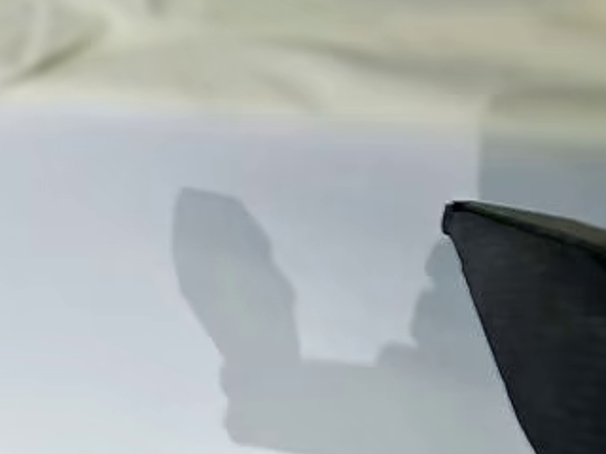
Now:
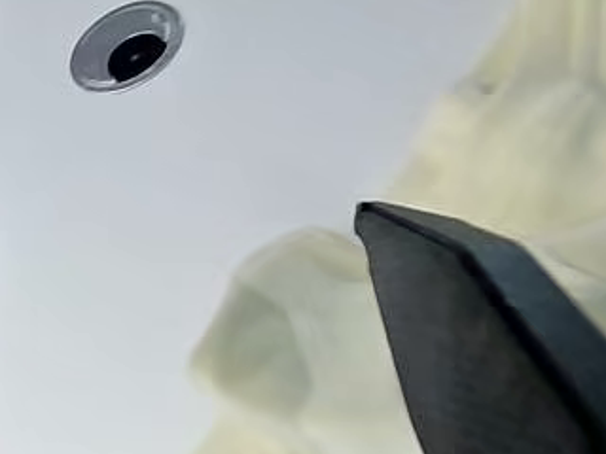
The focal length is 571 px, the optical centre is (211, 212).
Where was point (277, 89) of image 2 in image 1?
out of view
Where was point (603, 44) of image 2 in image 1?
out of view
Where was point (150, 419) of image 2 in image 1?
out of view
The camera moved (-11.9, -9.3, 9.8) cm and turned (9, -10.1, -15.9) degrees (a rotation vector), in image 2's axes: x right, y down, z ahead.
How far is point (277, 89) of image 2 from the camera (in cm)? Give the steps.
In image 1: out of view, so can't triangulate
Depth by eye ≈ 24.2 cm
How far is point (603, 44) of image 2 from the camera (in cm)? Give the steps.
In image 1: out of view, so can't triangulate
Depth by eye ≈ 19.9 cm
